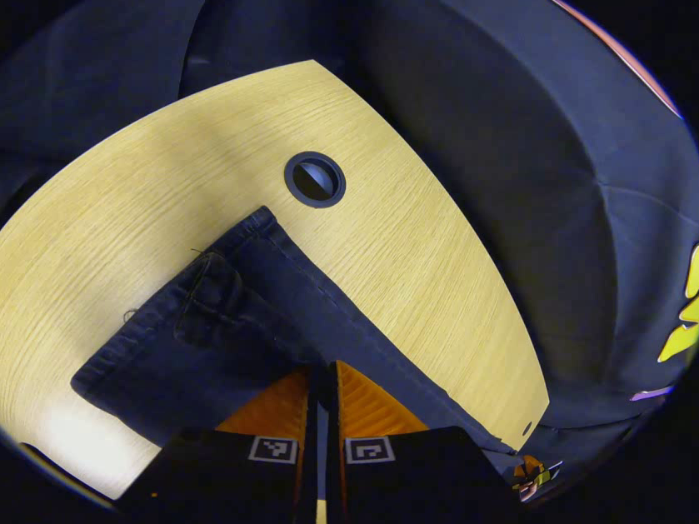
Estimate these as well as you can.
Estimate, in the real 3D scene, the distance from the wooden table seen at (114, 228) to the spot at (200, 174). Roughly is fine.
Roughly 8 centimetres.
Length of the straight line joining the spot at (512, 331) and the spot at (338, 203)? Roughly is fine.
Roughly 37 centimetres.
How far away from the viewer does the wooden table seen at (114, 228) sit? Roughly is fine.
Roughly 12 centimetres.
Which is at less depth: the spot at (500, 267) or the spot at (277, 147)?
The spot at (277, 147).
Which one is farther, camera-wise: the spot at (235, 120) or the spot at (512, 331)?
The spot at (512, 331).
